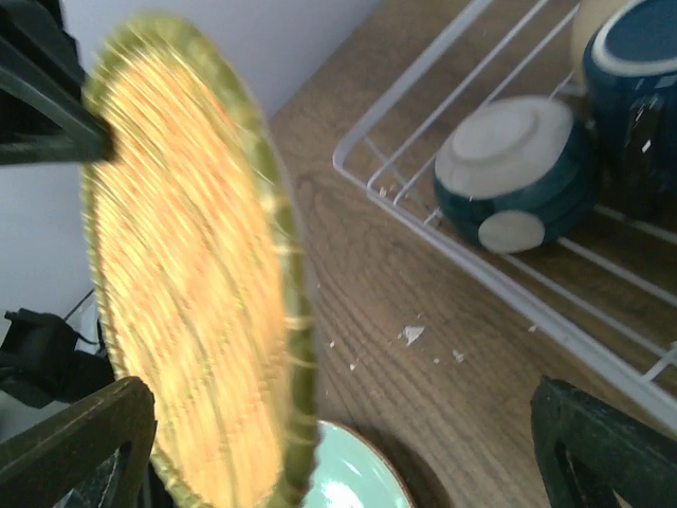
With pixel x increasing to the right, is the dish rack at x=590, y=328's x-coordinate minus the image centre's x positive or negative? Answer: positive
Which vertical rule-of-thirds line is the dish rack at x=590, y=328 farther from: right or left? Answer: left
